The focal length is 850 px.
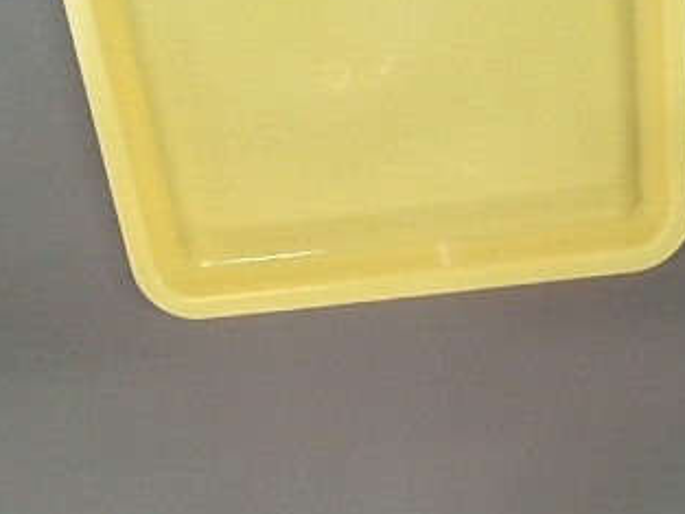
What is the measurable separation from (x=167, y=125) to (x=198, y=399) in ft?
0.62

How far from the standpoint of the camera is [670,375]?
539 mm

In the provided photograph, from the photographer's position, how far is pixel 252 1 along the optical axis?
1.579 ft

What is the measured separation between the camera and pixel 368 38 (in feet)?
1.58

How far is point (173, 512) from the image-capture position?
615mm

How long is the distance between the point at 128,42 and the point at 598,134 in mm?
279

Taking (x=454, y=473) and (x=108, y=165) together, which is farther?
(x=454, y=473)

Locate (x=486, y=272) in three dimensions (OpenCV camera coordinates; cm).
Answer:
(8.7, 0.9, 50.4)

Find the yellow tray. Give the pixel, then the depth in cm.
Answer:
(381, 53), 48.5 cm

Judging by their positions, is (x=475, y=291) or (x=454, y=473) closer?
(x=475, y=291)

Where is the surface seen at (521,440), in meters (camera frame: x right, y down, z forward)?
(0.121, 0.124, 0.567)

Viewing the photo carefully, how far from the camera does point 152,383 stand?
57.9 centimetres

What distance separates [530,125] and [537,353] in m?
0.15

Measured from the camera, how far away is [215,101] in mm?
504

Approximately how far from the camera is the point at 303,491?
0.60 meters

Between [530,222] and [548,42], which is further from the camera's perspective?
[530,222]

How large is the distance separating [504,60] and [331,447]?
28.2 cm

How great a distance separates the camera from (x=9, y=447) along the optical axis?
0.61 meters
